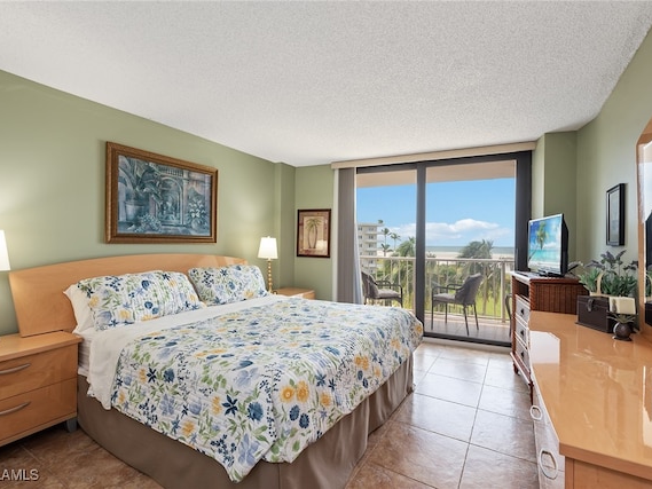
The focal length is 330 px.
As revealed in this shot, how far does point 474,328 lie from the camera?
4.88 m

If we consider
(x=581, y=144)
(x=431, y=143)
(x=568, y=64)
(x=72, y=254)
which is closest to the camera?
(x=568, y=64)

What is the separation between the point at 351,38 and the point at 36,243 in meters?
2.68

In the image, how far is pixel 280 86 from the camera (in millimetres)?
2474

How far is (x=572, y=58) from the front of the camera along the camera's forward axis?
203 cm

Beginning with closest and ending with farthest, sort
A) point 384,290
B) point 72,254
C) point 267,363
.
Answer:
point 267,363 < point 72,254 < point 384,290

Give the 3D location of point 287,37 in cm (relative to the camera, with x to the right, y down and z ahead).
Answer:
(-22, -118, 187)

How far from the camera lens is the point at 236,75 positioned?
2.31m

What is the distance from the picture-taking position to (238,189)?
14.1 ft

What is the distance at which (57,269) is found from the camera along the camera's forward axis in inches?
99.6

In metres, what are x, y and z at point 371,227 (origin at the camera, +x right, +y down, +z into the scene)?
(0.72, -0.27, 5.15)

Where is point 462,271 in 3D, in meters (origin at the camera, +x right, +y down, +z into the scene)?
(2.04, 0.41, 4.93)

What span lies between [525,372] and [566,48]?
2.51 meters

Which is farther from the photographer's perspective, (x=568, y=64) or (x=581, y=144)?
(x=581, y=144)

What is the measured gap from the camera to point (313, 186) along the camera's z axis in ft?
16.5

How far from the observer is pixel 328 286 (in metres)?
4.87

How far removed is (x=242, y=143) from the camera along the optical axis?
3.98m

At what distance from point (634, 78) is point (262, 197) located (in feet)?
12.7

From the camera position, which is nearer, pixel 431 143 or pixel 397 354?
pixel 397 354

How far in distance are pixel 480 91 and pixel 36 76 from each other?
3251mm

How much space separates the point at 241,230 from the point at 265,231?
1.59ft

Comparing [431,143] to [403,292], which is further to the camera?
[403,292]

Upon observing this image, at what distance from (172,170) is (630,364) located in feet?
12.2
